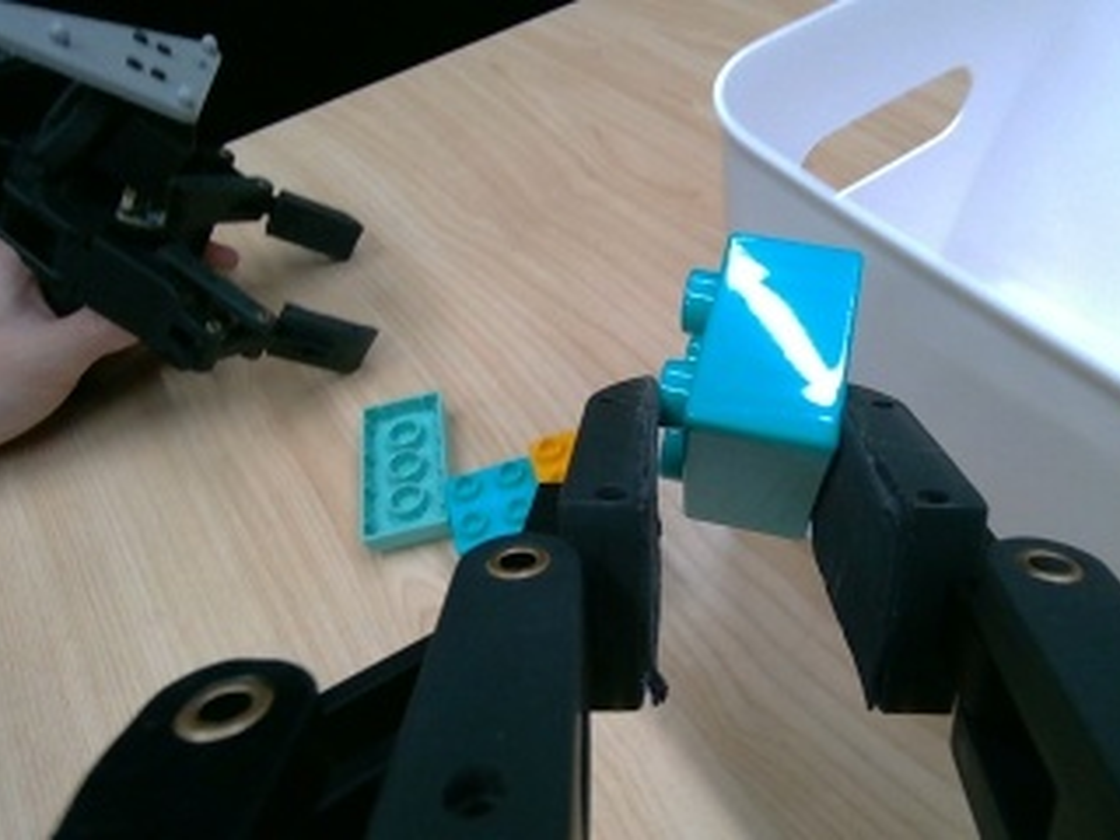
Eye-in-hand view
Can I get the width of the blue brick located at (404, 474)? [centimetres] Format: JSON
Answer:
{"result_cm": 3.3}
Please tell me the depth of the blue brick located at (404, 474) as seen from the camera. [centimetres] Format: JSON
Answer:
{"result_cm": 28.5}
